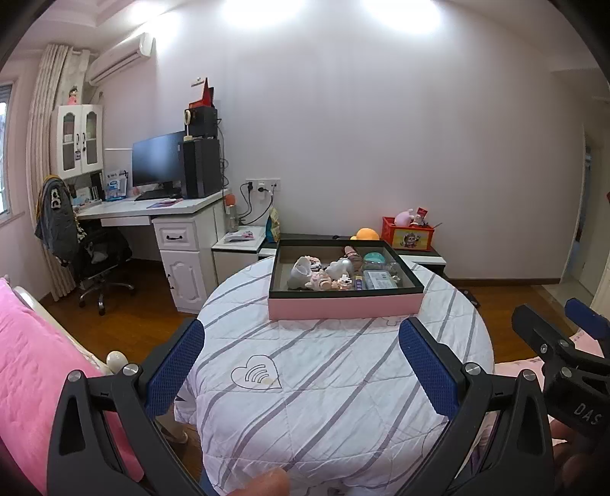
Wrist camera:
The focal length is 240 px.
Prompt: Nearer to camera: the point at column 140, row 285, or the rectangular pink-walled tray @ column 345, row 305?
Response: The closer one is the rectangular pink-walled tray @ column 345, row 305.

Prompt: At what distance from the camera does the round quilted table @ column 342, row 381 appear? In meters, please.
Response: I'd say 0.273 meters.

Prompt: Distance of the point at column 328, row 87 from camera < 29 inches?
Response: Nope.

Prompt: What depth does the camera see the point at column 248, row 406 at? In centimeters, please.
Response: 23.4 centimeters from the camera.

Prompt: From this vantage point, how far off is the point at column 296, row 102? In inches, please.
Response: Approximately 52.8 inches.

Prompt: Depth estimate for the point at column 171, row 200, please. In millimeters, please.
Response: It's 1305 millimeters away.

